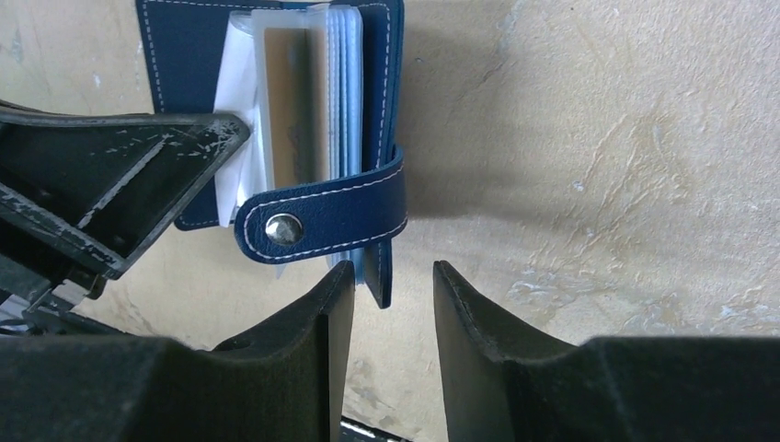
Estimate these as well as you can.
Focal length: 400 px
(1) Which way is the card holder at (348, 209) from the gripper, left or right?
Solution: Left.
(2) Estimate the camera's range to the card holder. Answer in m.
Solution: ~0.125 m.
